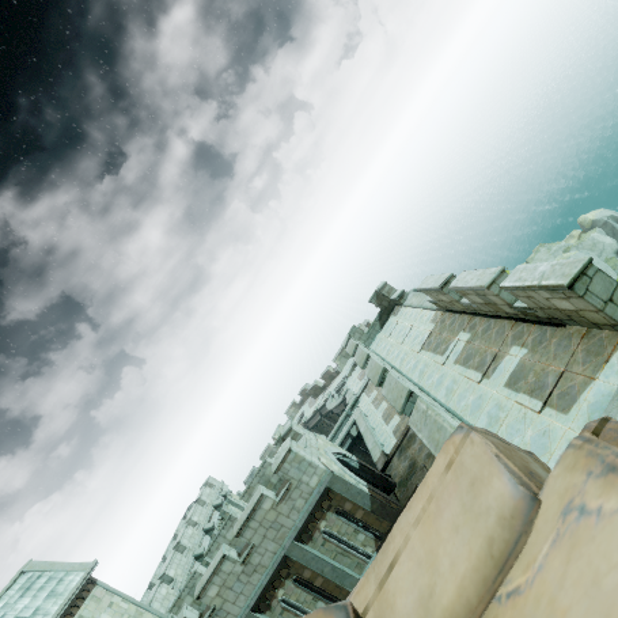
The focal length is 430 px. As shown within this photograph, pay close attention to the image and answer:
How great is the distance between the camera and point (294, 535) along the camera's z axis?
61.2 feet

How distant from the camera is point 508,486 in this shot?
0.68 m

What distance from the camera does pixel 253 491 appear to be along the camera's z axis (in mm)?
22066

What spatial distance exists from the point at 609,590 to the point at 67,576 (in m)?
30.0

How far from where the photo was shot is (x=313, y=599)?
750 inches

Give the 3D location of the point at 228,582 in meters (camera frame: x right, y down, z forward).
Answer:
(-3.07, 10.96, 18.72)

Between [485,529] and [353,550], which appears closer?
[485,529]

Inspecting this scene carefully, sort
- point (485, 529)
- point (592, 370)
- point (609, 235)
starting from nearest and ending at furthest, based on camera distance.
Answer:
point (485, 529) → point (592, 370) → point (609, 235)

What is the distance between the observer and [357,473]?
22014 mm

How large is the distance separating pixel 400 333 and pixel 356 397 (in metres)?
20.4

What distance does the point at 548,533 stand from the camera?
1.87ft

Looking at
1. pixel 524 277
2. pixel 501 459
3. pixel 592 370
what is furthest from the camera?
pixel 524 277

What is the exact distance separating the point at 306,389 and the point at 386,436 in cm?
3283

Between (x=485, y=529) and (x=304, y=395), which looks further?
(x=304, y=395)

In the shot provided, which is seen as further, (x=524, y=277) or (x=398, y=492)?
(x=398, y=492)

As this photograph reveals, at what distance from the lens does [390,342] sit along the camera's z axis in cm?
1954

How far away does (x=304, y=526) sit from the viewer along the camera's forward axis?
1885cm

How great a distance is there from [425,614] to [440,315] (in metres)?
15.3

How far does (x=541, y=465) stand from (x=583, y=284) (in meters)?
6.78

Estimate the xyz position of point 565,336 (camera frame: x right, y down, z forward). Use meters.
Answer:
(5.01, 0.52, 7.97)

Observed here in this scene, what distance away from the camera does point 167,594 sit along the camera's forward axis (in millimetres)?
27201

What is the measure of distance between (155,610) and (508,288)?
26926 millimetres

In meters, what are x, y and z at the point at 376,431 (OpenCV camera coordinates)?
(4.80, 8.24, 29.74)
